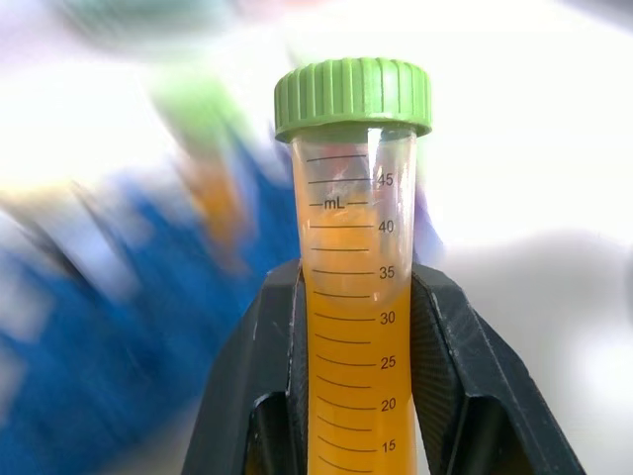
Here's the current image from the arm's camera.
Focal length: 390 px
(1) quick q: pixel [371, 211] under 2 inches from the cam? (Y/N)
Solution: N
(2) Find the depth of pixel [354, 308]. (Unit: inches) A rough figure will do. Spell it out.
Solution: three inches
(3) the camera and pixel [382, 281] more than 2 inches apart? (Y/N)
Solution: Y
